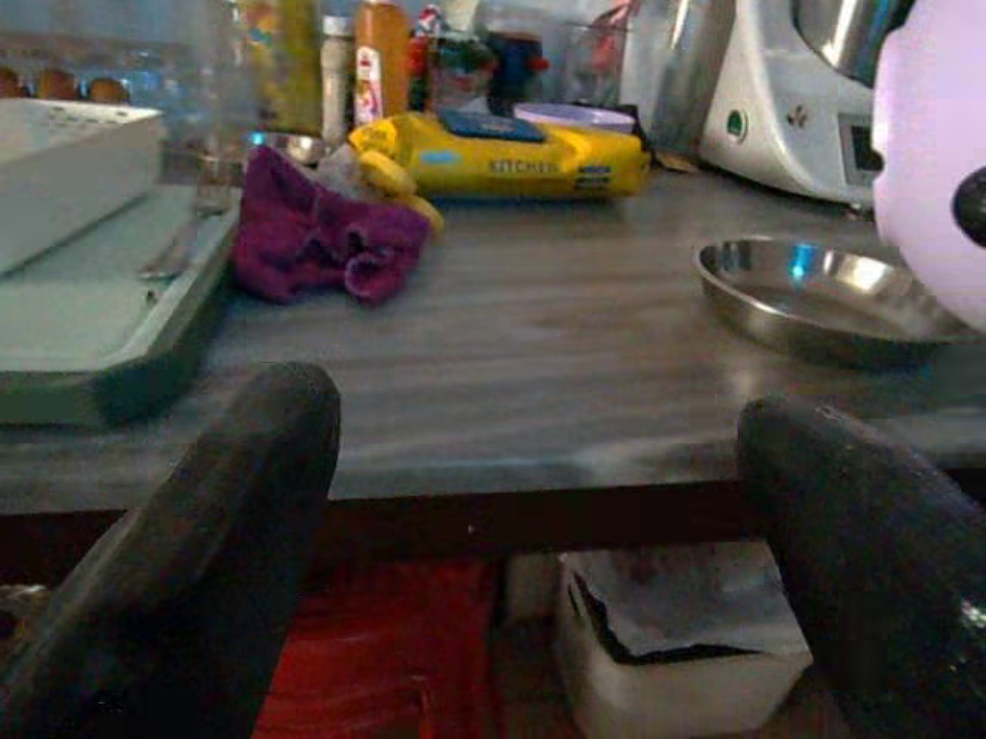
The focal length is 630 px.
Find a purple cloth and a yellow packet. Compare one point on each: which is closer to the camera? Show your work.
Purple cloth: pixel (319, 237), depth: about 34.9 cm
Yellow packet: pixel (493, 156), depth: about 50.1 cm
Compare the depths: 34.9 < 50.1
Closer: purple cloth
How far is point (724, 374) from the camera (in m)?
0.305
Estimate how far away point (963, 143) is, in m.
0.155
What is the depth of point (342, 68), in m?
0.627
